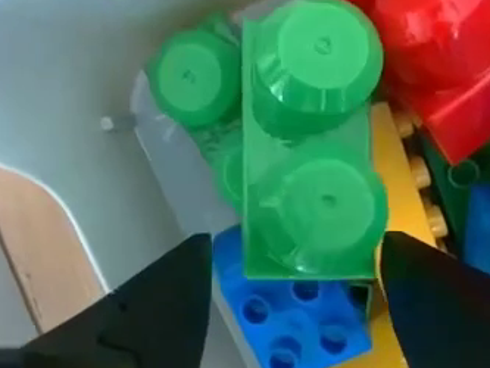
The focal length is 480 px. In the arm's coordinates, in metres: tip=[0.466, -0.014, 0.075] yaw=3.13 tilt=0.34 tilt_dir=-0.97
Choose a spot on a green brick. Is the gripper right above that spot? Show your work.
Green brick: at (314, 153)
Where the gripper would land: (295, 251)
Offset right in the image ≈ 0.005 m
Offset up in the image ≈ 0.023 m
Image right, in the arm's axes = (cos(yaw), sin(yaw)) = (cos(3.13), sin(3.13)) = (-1.000, 0.012)
Image up, in the arm's axes = (-sin(yaw), cos(yaw)) = (-0.012, -1.000)
Move = offset right × image right + offset up × image up = 0.005 × (-1.000, 0.012) + 0.023 × (-0.012, -1.000) = (-0.005, -0.023) m
New position = tip + move = (0.466, -0.014) + (-0.005, -0.023) = (0.461, -0.037) m
Length of the move = √((-0.005)² + (-0.023)²) = 0.024 m
Lined up (within 0.02 m)? 0.024 ≥ 0.02, so no
